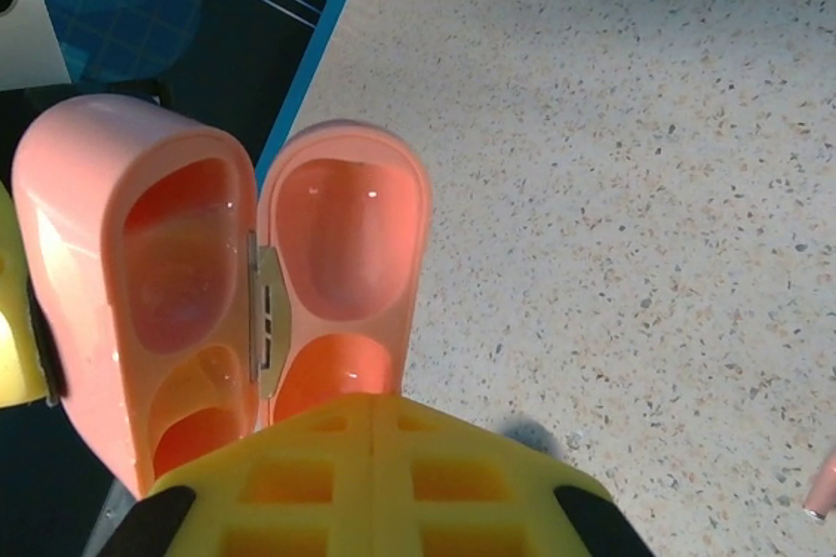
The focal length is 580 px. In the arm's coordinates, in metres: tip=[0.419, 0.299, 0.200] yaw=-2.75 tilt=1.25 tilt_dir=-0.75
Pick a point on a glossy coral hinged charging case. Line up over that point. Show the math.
Glossy coral hinged charging case: pixel (229, 291)
Where the gripper would land: (811, 503)
Gap right in the picture: about -0.004 m
Gap up in the picture: about 0.018 m
Picture right, in the arm's axes = (cos(yaw), sin(yaw)) = (cos(-2.75), sin(-2.75)) = (-0.924, -0.382)
Picture up, in the arm's axes = (-sin(yaw), cos(yaw)) = (0.382, -0.924)
Move = gap right * picture right + gap up * picture up = -0.004 * (-0.924, -0.382) + 0.018 * (0.382, -0.924) = (0.011, -0.015) m
New position = tip + move = (0.419, 0.299) + (0.011, -0.015) = (0.430, 0.284) m
Distance to move = sqrt(0.011^2 + (-0.015)^2) = 0.019 m
Already lined up (within 0.02 m)? 0.019 < 0.02, so yes
